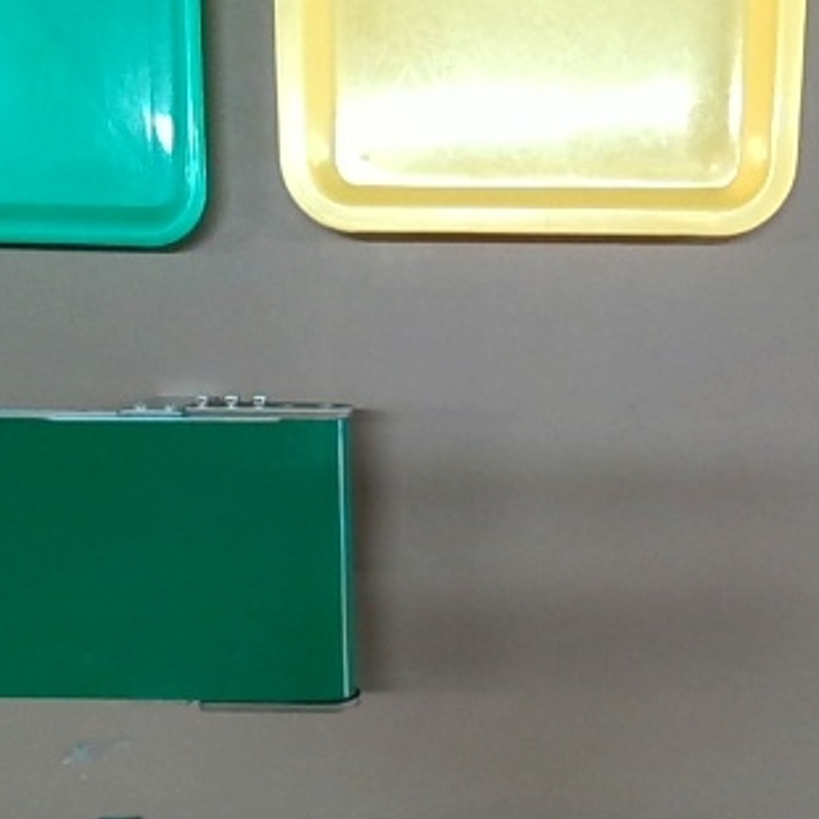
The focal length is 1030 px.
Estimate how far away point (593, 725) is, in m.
0.61
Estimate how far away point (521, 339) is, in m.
0.56
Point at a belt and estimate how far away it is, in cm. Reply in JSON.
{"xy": [3, 556], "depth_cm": 51.7}
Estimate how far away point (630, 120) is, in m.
0.54
